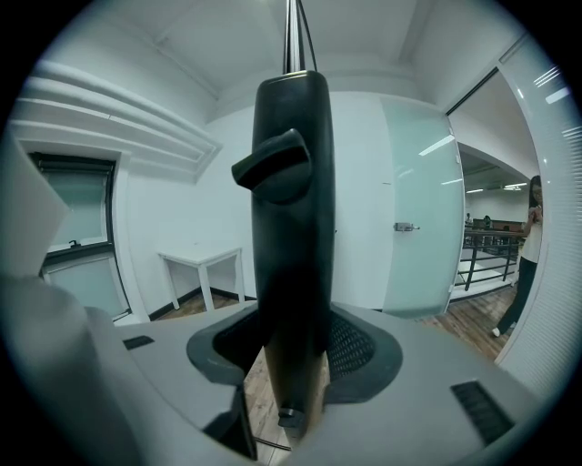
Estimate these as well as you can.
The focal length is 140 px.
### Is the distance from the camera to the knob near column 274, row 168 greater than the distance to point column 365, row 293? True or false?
False.

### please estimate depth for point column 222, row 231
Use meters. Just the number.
1.63

